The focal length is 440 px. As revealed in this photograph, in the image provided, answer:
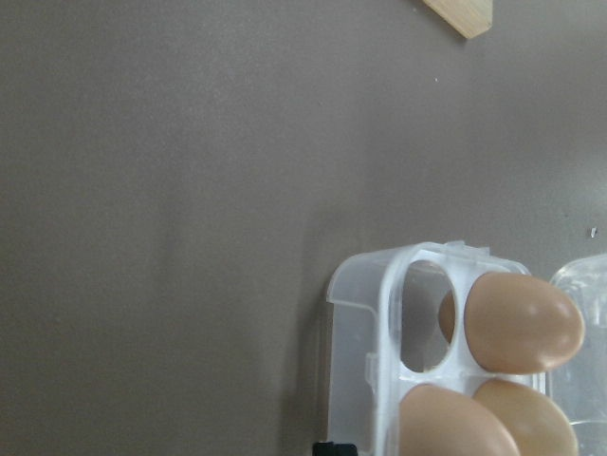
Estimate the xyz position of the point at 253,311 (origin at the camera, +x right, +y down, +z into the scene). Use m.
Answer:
(-0.018, 0.029, 0.160)

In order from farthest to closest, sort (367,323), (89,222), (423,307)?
(423,307) → (367,323) → (89,222)

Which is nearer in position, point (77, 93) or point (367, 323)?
point (77, 93)

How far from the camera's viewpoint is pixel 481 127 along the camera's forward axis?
0.904 ft

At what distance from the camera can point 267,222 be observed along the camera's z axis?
0.555ft

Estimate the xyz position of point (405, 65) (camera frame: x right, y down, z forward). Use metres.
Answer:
(0.054, -0.088, 0.235)

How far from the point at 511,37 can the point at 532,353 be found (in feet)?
0.813

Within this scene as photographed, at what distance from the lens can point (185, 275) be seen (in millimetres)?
147

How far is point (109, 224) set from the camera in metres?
0.134

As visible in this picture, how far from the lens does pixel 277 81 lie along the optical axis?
18.1cm

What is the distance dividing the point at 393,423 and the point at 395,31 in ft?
0.625

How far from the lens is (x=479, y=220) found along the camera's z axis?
261mm

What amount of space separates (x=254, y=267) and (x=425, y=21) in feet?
0.598

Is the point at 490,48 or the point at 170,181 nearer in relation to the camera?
the point at 170,181

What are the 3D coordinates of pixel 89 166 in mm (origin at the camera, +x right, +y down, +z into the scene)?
(-64, -19, 133)

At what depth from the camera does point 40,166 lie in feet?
0.409

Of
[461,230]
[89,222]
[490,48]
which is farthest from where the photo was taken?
[490,48]

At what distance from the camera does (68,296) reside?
12.5cm

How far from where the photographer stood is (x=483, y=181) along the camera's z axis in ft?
0.880

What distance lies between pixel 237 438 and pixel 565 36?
0.418 m

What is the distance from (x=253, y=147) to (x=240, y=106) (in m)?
0.016

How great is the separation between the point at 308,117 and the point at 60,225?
10.6cm

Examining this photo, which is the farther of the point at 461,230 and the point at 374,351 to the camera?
the point at 461,230
